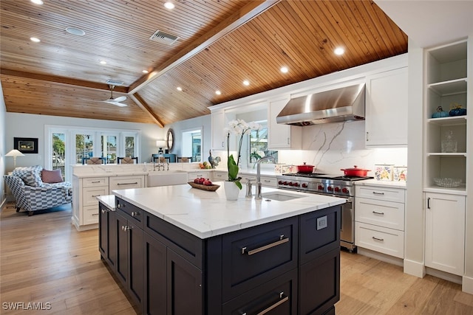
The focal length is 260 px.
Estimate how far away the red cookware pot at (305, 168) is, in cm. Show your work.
Opposite edges: (296, 167), (314, 169)
Real size ≈ 27.9 cm
Size in the image = √((314 - 296)² + (169 - 167)²) = 18 px
Distance = focal length × real size / size in the image = 260 × 27.9 / 18 = 403.0 cm
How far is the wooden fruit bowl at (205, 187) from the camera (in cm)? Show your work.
Opposite edges: (188, 183), (219, 186)
Real size ≈ 30.4 cm
Size in the image = √((219 - 188)² + (186 - 183)²) = 31 px
Distance = focal length × real size / size in the image = 260 × 30.4 / 31 = 255.0 cm
